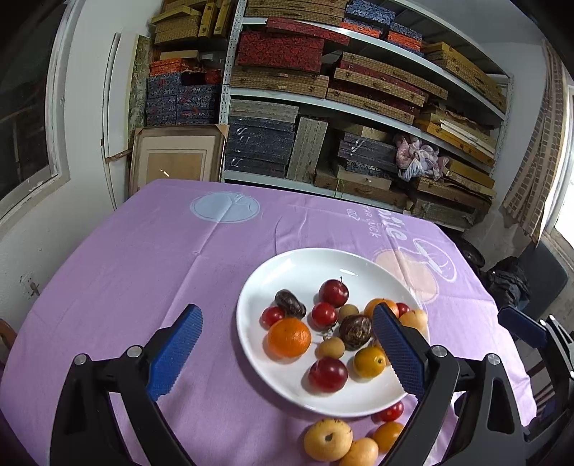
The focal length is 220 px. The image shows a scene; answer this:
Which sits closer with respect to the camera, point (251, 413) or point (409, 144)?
point (251, 413)

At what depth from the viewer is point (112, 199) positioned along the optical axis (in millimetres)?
1085

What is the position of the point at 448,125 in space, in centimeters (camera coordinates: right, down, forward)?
(97.0, -71.2, 92.3)

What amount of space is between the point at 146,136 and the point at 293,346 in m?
1.455

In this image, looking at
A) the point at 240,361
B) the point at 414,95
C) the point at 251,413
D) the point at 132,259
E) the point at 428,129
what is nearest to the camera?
the point at 251,413

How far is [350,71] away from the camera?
872 mm

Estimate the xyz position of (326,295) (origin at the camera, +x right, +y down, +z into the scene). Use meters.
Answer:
(0.051, 0.067, 0.281)

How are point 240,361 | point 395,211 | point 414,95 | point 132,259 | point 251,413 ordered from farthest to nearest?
point 395,211, point 414,95, point 132,259, point 240,361, point 251,413

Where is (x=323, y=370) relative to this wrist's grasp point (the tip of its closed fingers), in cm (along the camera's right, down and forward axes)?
(3.4, 8.8, 5.6)

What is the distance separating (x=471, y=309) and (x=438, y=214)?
3.619ft

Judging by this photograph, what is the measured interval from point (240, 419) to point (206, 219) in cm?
38.0

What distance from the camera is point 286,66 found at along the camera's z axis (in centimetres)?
83.6

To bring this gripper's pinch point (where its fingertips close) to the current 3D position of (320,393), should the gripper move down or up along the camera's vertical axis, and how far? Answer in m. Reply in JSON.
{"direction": "down", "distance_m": 0.124}

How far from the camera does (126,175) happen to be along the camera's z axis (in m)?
1.157

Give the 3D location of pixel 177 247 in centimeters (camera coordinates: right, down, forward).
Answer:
(-19.5, 0.6, 35.7)

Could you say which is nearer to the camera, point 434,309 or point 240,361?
point 240,361

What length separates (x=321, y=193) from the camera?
4.268 feet

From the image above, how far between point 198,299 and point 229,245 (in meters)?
0.131

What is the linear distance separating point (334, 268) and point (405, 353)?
27.9cm

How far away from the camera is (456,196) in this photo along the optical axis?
3.615 ft

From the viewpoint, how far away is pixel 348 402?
0.184 metres

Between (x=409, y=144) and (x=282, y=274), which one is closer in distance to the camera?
(x=282, y=274)

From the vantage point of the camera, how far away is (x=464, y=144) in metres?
0.948

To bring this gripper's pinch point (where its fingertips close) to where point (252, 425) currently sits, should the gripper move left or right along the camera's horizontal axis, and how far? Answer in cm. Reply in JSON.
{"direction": "left", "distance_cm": 3.6}

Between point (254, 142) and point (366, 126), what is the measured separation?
693 mm

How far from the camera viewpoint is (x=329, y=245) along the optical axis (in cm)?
43.8

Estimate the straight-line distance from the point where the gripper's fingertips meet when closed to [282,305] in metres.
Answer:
0.126
